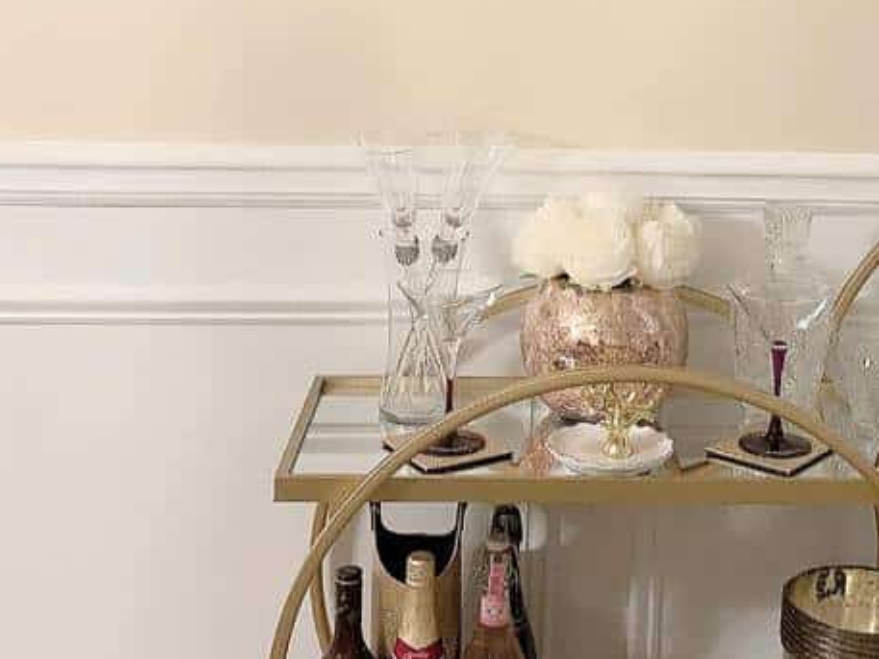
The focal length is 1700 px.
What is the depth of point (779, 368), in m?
2.00
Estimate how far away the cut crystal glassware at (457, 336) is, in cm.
200.4
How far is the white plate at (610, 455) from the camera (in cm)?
190.8
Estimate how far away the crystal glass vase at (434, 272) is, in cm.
208.0
